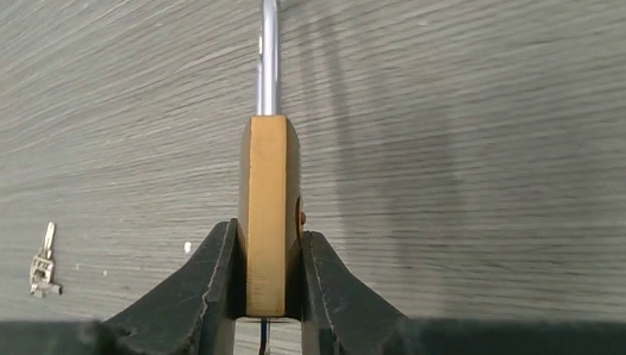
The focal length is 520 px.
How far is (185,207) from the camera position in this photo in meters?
0.254

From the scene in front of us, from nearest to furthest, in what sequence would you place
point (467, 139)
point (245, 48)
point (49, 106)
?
1. point (467, 139)
2. point (245, 48)
3. point (49, 106)

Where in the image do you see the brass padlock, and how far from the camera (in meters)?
[269, 169], 0.122 meters

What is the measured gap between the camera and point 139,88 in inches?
11.13

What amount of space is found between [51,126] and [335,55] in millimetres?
243

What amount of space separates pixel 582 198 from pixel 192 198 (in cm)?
17.0

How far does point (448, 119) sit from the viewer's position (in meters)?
0.171

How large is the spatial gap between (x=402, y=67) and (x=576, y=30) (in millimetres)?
54

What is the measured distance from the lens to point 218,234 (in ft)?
0.450

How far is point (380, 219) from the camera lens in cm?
18.6

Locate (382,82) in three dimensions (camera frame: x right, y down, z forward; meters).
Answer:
(0.025, -0.034, 0.187)

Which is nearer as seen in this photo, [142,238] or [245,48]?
[245,48]

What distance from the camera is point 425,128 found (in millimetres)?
176

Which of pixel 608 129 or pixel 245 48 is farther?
pixel 245 48

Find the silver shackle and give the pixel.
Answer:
(269,50)

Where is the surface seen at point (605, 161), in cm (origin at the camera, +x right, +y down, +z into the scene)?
(7.9, -0.4, 14.3)

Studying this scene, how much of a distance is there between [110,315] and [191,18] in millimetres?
175

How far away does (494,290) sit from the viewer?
6.29 inches

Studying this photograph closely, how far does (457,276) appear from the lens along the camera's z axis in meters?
0.167
